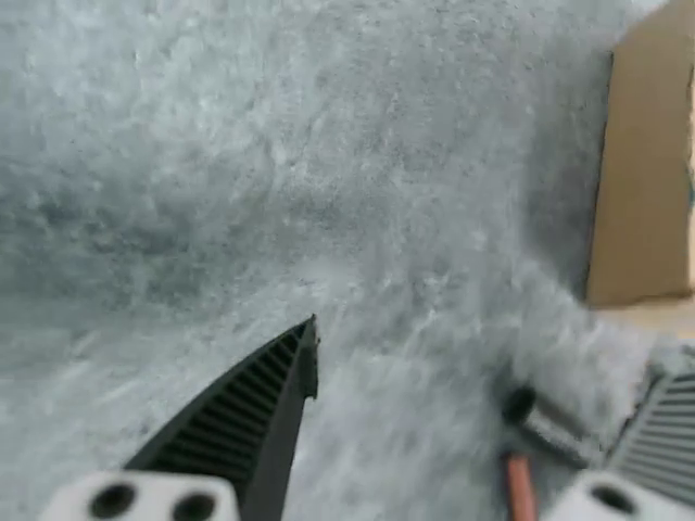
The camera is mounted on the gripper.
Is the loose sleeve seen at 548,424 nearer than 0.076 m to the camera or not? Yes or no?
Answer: No
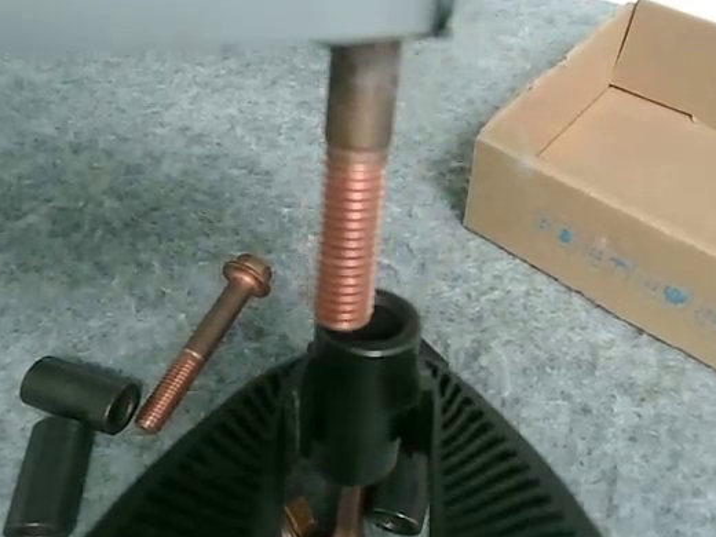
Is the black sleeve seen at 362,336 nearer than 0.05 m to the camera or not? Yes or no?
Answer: No
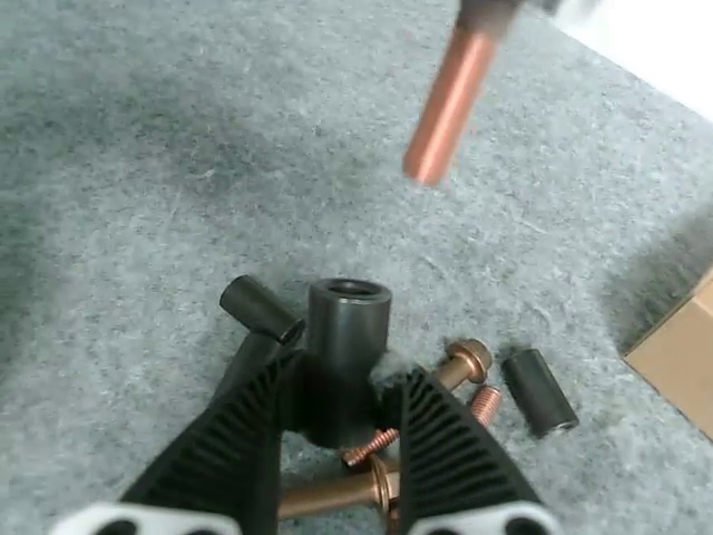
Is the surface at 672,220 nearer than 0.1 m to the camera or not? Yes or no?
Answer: No
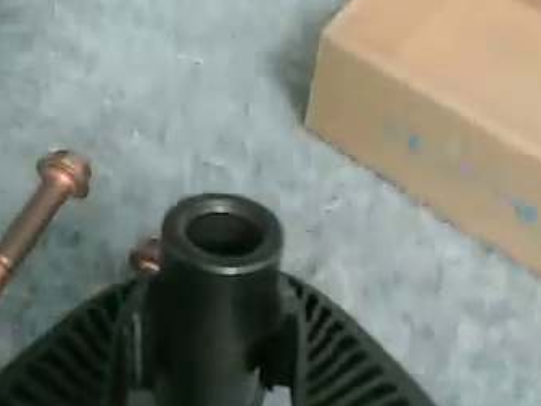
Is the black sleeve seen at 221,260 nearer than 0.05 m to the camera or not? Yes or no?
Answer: No
